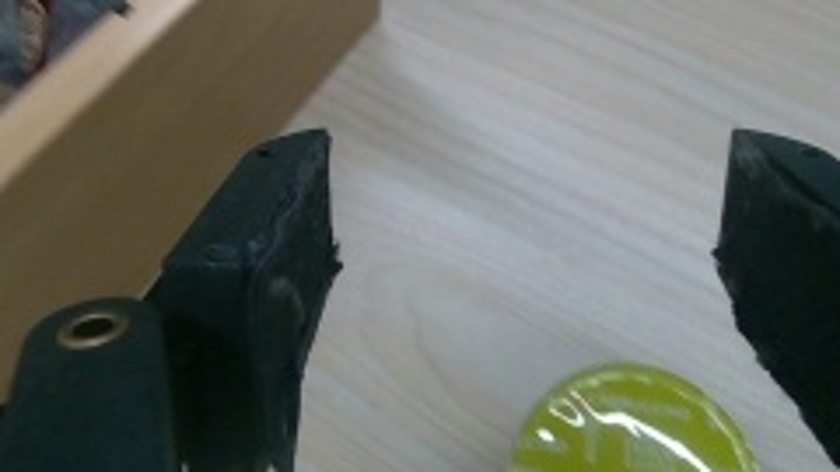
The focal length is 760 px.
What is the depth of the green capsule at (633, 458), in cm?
15.7
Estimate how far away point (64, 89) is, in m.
0.151
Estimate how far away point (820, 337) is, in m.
0.078
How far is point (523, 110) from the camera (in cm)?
24.5
